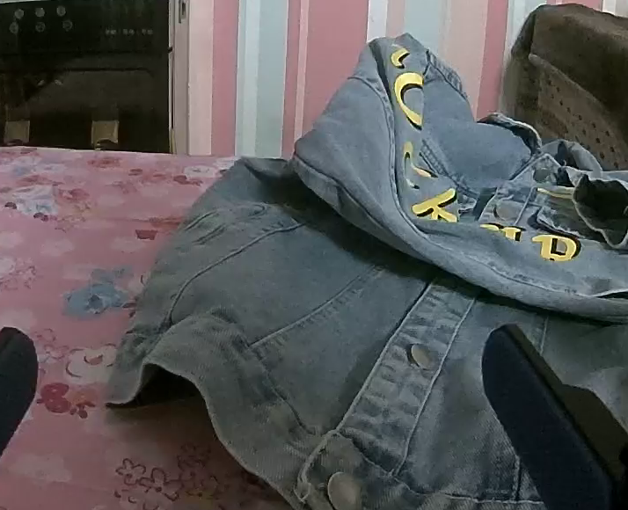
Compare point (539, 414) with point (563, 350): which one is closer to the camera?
point (539, 414)
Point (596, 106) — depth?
29.9 inches
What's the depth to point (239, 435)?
7.3 inches
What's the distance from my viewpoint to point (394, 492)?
7.5 inches
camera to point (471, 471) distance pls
8.0 inches
